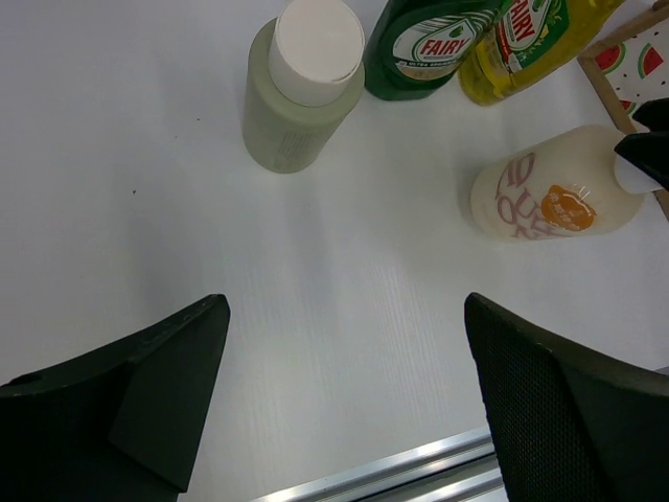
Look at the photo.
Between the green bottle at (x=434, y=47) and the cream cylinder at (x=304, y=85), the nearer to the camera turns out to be the cream cylinder.
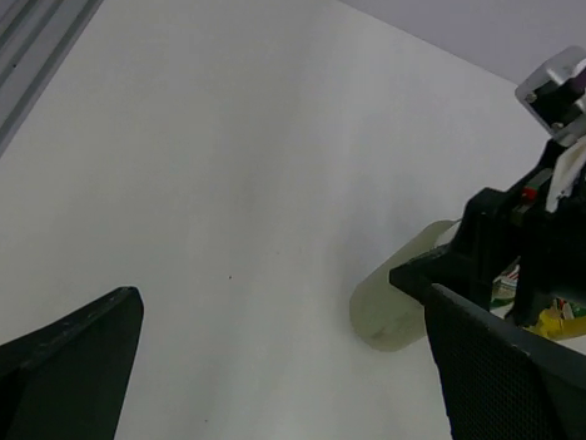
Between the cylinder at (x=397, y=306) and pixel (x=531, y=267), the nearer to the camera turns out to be pixel (x=531, y=267).
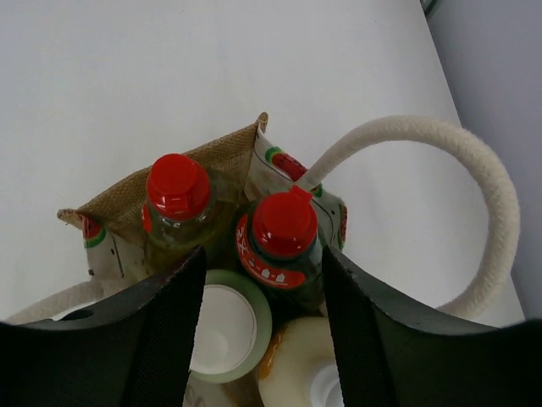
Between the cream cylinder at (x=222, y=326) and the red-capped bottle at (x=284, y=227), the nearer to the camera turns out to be the red-capped bottle.
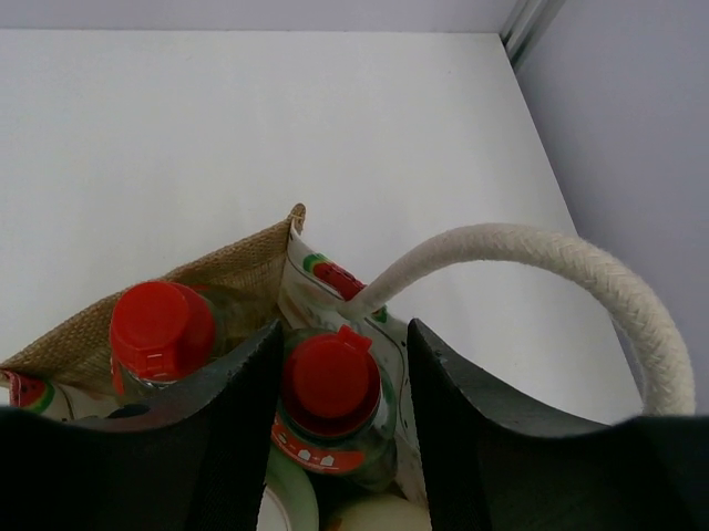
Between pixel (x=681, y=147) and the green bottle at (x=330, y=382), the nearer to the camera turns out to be the green bottle at (x=330, y=382).
